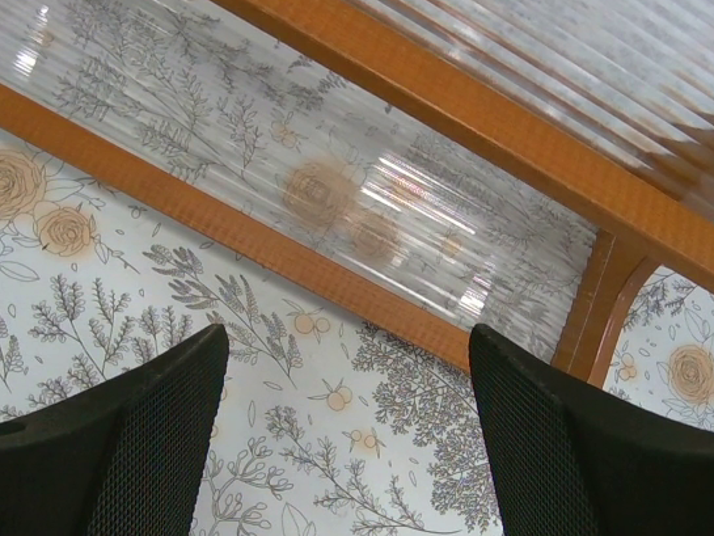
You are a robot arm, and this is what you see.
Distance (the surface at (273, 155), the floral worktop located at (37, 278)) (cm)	14.5
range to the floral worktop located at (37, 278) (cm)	26.9
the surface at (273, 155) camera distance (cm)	30.8
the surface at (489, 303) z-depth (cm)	32.3
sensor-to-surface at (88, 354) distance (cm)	26.8
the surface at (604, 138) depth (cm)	35.8
